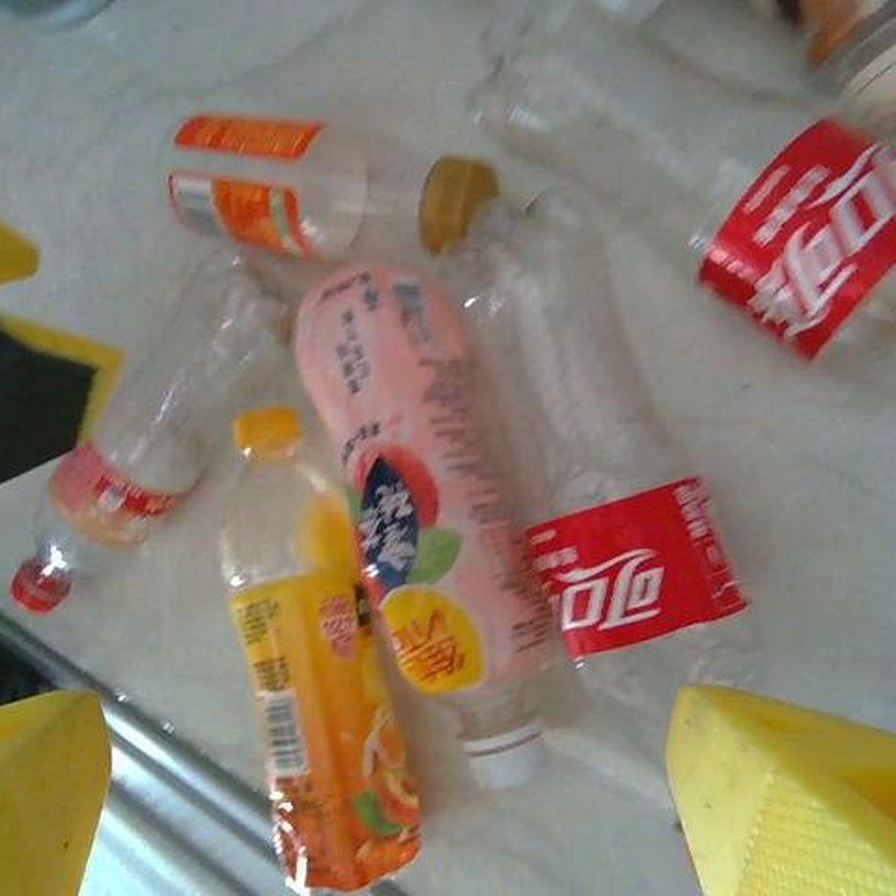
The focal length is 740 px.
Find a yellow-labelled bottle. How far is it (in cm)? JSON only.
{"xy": [342, 788], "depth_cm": 29.2}
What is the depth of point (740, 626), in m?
0.252
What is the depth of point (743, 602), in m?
0.236
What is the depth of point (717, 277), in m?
0.233
